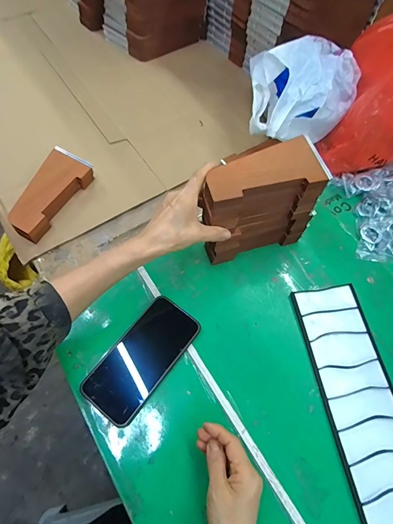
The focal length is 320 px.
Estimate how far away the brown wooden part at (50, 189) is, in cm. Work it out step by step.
Opposite edges: (78, 157), (22, 236)
Actual size across the view: about 15.6 cm
Size in pixels = sqrt((78 - 22)^2 + (236 - 157)^2) = 97 px
Depth = focal length * actual size / size in pixels = 320 * 15.6 / 97 = 51.5 cm
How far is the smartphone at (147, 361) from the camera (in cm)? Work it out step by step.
Opposite edges: (180, 308), (100, 412)
Actual size across the view: about 17.4 cm
Size in pixels = sqrt((180 - 100)^2 + (412 - 308)^2) = 131 px
Depth = focal length * actual size / size in pixels = 320 * 17.4 / 131 = 42.5 cm
